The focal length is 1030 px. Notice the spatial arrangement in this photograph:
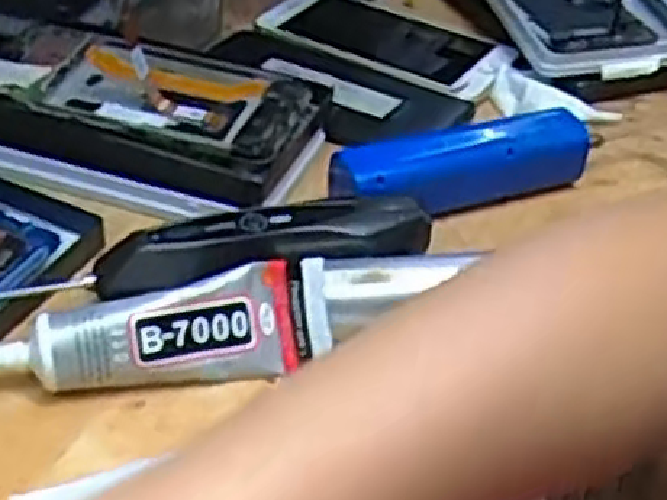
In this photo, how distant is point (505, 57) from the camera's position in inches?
24.45

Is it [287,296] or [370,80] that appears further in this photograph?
[370,80]

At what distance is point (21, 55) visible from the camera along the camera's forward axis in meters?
0.53

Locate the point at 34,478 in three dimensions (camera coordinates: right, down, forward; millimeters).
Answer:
(-106, 81, 365)

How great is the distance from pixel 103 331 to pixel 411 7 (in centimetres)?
41.2

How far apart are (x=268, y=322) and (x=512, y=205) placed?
16.6 centimetres

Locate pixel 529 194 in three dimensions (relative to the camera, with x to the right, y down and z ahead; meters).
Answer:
(0.100, -0.028, 0.523)

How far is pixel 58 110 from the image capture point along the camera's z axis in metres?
0.50

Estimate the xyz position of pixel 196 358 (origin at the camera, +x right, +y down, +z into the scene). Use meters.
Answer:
(-0.053, 0.042, 0.400)

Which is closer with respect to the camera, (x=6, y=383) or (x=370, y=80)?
(x=6, y=383)

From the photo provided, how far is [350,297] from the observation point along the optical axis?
16.34 inches

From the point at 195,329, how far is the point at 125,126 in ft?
0.45

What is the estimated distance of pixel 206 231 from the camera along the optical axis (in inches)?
16.73

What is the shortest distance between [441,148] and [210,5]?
0.22 metres

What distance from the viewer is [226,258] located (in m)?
0.42

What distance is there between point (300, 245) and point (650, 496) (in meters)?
0.17

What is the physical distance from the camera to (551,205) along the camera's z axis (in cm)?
52.4

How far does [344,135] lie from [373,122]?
18 mm

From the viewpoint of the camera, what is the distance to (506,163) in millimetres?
508

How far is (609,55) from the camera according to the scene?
0.60 meters
